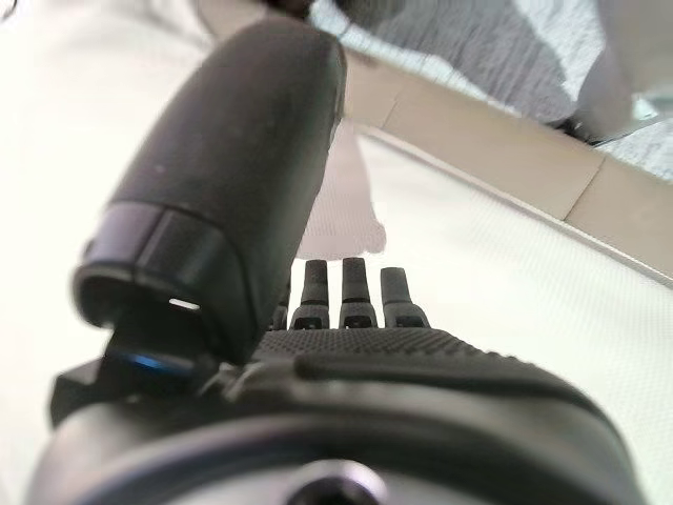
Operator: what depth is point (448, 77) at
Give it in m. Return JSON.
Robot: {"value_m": 0.628}
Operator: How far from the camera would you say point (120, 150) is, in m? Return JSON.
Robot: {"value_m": 0.314}
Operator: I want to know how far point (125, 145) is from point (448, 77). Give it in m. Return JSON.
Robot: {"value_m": 0.598}
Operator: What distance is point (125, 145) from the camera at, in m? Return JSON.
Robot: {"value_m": 0.313}
